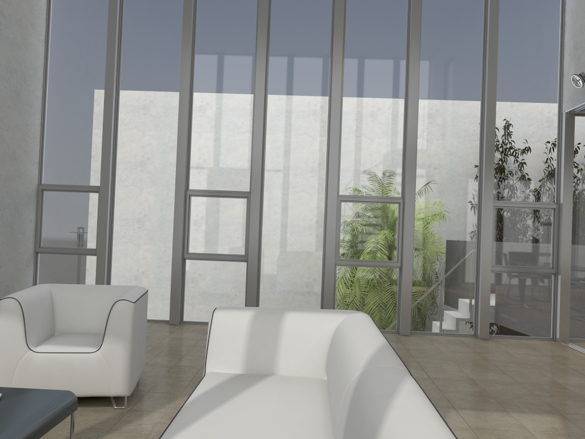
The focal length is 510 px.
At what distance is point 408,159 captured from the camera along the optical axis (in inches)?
236

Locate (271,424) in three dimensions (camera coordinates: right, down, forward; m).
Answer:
(-0.09, 0.83, 2.05)

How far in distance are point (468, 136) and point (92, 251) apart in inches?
187

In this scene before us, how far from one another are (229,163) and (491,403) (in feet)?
12.8

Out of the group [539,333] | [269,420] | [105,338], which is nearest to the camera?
[269,420]

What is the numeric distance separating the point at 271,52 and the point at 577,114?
3.75 metres

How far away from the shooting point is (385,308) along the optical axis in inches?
239

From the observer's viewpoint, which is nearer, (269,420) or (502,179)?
(269,420)

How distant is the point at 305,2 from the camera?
6.18m

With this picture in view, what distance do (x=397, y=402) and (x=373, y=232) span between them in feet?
15.5

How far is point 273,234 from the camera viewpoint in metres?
6.13

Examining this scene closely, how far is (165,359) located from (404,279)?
290cm

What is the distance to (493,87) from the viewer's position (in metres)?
5.97

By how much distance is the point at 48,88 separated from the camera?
6.27m

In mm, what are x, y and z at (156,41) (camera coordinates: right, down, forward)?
(-1676, -2189, 6233)

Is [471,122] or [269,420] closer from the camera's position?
[269,420]

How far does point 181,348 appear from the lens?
4885 mm

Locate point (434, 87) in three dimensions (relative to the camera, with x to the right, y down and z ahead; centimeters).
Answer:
(171, -159, 611)

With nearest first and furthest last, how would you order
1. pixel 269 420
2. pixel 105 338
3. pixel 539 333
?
pixel 269 420
pixel 105 338
pixel 539 333

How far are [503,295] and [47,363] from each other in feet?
16.2

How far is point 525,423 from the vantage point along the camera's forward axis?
128 inches

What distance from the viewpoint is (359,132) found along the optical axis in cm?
613
